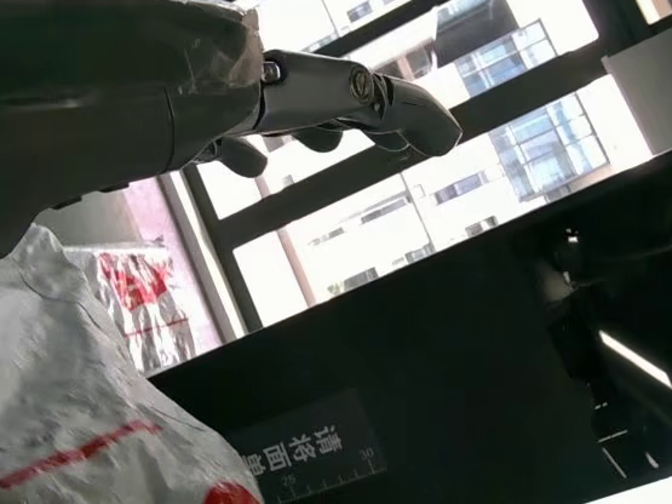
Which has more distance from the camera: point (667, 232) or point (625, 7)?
point (625, 7)
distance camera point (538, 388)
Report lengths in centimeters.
27.9 cm
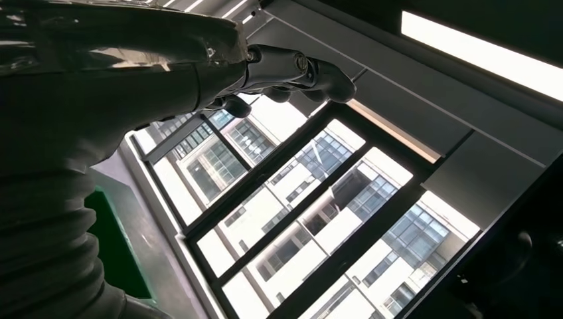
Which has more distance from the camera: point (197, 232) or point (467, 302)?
point (197, 232)
